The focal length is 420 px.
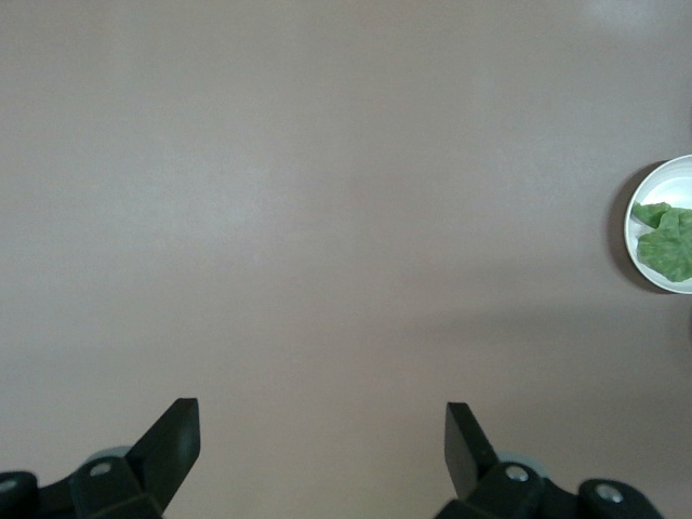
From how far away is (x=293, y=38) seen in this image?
59.8cm

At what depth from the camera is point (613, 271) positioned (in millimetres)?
622

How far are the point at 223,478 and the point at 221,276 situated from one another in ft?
1.055

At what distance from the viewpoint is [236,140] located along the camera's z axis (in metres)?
0.611

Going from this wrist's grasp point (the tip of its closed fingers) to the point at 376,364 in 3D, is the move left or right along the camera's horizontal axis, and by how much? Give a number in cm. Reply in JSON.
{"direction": "right", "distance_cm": 5.2}

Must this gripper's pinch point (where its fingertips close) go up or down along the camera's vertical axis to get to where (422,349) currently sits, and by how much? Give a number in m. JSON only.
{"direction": "down", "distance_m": 0.067}

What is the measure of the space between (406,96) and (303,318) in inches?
14.11

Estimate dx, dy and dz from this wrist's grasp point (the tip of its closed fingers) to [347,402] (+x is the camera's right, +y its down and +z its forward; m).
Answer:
(0.008, 0.151, 0.480)

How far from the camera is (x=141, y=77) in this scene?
0.605 meters

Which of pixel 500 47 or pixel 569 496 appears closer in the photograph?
pixel 569 496

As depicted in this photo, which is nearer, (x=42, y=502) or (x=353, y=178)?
(x=42, y=502)

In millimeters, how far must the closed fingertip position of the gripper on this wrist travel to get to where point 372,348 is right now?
479

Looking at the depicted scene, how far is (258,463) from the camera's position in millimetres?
654

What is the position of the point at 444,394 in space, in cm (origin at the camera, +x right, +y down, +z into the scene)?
(14.6, 19.9, 64.1)

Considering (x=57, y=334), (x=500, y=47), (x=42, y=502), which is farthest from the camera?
(x=57, y=334)

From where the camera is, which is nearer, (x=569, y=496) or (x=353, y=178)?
(x=569, y=496)

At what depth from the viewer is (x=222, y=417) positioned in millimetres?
649

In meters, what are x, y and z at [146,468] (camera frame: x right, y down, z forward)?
(-0.056, 0.056, 0.115)

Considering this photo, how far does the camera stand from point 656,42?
593 millimetres

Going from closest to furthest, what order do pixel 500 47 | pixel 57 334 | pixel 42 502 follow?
pixel 42 502 < pixel 500 47 < pixel 57 334

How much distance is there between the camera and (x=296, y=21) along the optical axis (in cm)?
59.6

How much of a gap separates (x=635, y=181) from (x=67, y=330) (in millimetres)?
883

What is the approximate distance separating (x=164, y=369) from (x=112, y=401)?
99 mm

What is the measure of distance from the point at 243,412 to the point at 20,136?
0.530 m

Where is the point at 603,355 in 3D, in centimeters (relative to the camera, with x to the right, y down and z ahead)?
(38.7, 13.9, 63.3)

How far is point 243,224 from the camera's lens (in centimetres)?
62.2

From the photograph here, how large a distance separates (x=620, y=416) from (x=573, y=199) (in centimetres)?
34.3
